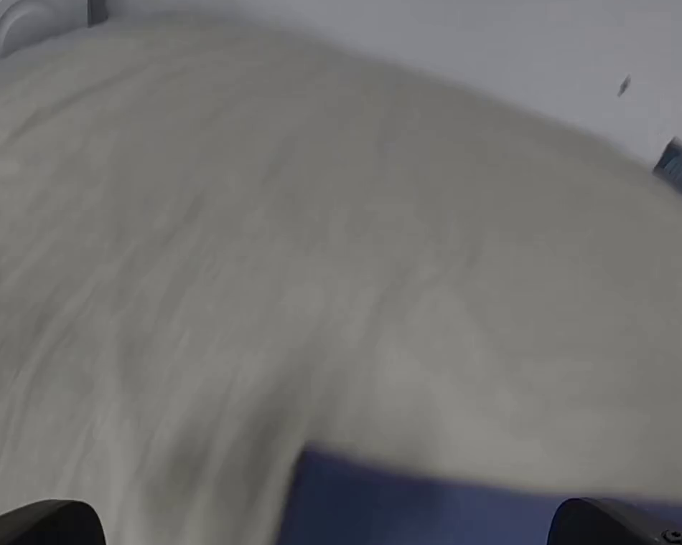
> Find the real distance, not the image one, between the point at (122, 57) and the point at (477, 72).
I'd say 859 millimetres.
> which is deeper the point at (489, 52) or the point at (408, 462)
My answer is the point at (489, 52).
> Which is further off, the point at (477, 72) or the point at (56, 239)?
The point at (477, 72) is further away.
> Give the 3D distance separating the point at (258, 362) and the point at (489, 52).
My estimate is 1034 millimetres.
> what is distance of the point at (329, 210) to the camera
Close to 407 millimetres.
